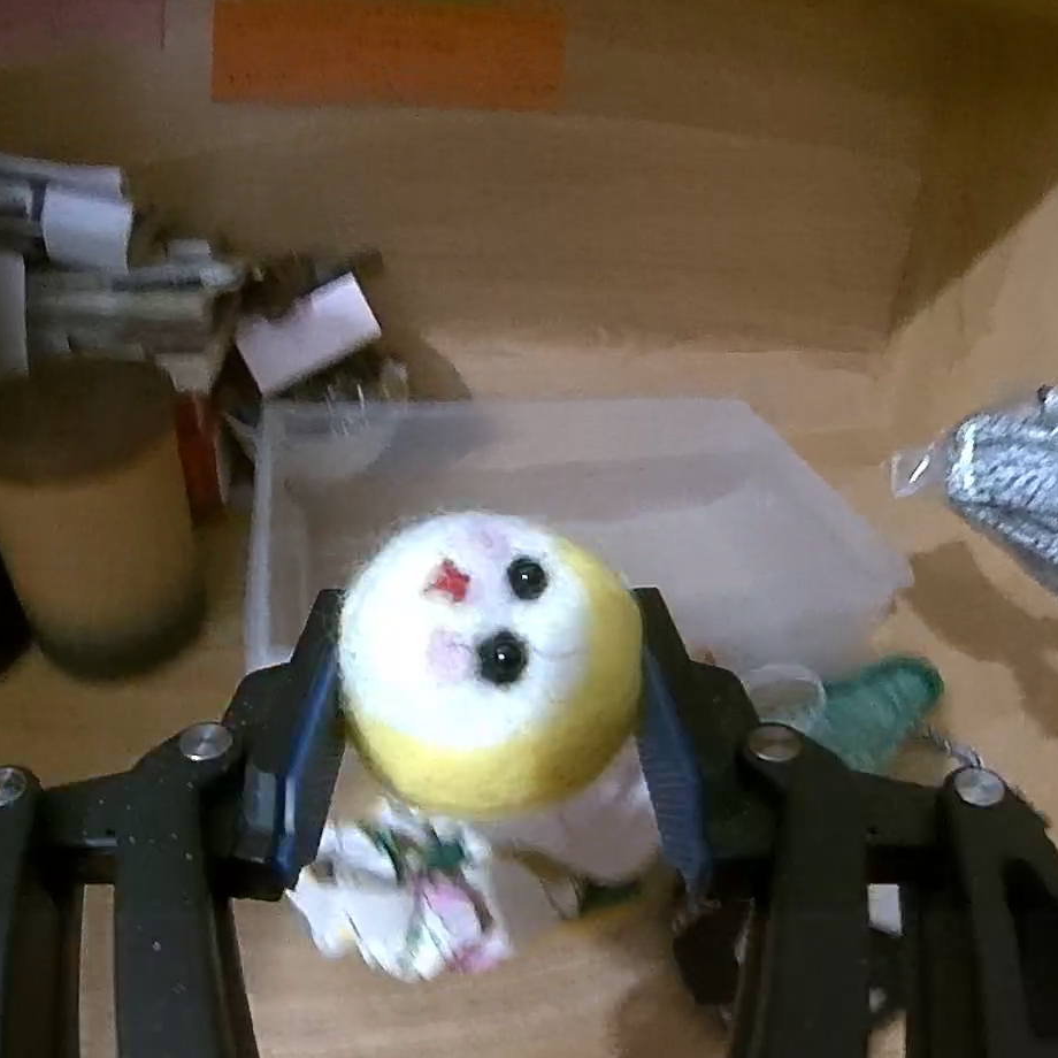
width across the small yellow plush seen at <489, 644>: 1.7 in
